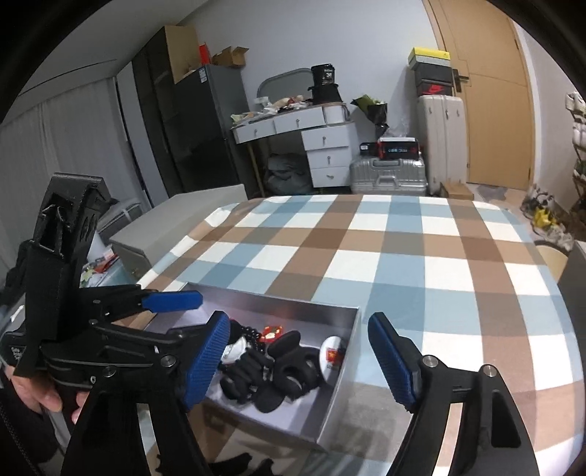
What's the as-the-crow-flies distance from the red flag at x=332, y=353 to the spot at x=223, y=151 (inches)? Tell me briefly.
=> Between the red flag at x=332, y=353 and the spot at x=223, y=151, the distance is 79.2 inches.
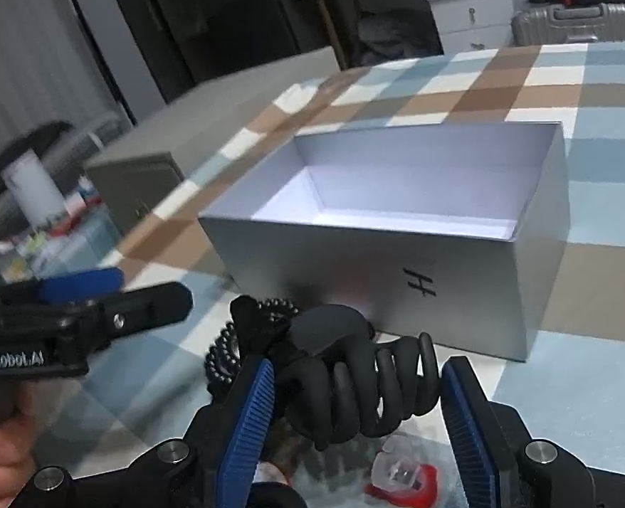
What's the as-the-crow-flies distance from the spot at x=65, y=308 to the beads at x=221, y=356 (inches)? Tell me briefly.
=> Between the spot at x=65, y=308 and the beads at x=221, y=356, the distance is 3.6 inches.
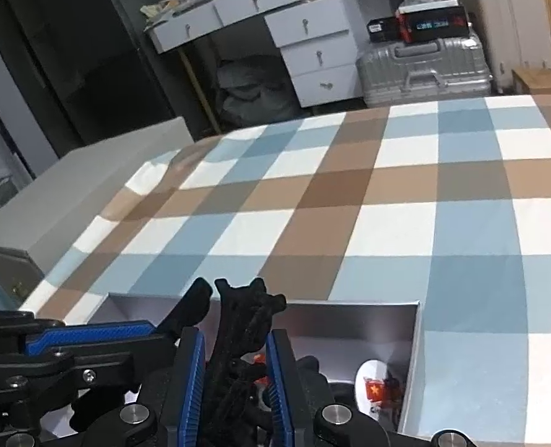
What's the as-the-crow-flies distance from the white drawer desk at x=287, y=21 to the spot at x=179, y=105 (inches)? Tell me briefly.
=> Between the white drawer desk at x=287, y=21 and the spot at x=179, y=105, the distance is 31.5 inches.
